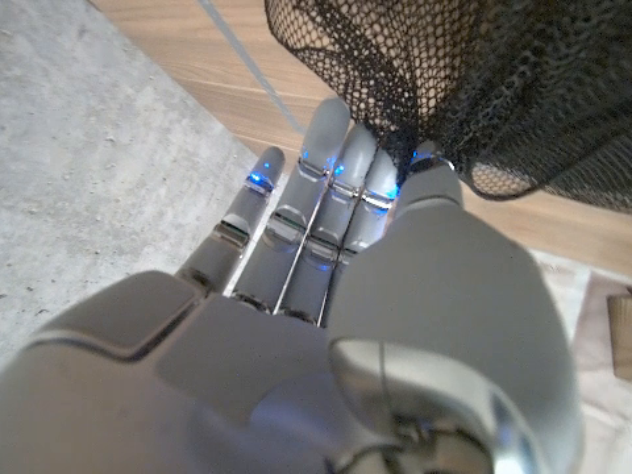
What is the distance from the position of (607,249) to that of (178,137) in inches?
28.39

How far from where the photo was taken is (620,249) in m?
0.410

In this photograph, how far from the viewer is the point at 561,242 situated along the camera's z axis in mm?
466

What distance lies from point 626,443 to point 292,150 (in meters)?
0.689

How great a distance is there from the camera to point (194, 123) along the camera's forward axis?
0.590 meters

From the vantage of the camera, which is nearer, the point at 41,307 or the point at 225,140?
the point at 41,307

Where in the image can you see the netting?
(514, 91)

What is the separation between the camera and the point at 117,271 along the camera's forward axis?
53.4 centimetres

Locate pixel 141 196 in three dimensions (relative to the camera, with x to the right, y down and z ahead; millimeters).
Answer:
(-325, -69, 538)

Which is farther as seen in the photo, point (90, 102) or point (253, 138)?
point (253, 138)

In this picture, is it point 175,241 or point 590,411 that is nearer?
point 590,411

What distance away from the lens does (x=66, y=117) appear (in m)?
0.418

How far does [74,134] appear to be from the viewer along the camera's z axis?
430mm

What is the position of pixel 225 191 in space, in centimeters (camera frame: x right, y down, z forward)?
(-22.0, -10.1, 70.7)

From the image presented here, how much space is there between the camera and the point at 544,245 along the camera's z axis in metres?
0.502

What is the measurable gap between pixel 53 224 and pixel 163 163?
198 mm

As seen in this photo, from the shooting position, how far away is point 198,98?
56.4 cm

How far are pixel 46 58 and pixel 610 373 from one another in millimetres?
911
